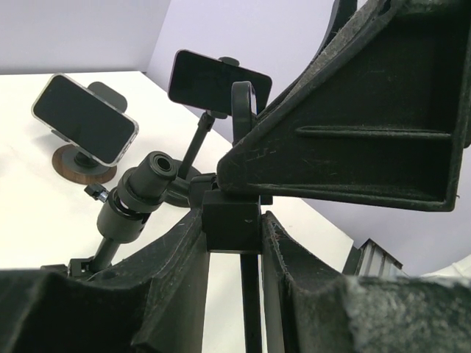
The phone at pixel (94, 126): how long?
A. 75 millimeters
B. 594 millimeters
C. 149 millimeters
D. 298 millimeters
C
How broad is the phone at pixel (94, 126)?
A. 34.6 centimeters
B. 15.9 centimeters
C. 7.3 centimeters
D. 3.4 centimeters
C
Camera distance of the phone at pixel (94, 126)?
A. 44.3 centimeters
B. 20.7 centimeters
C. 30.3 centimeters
A
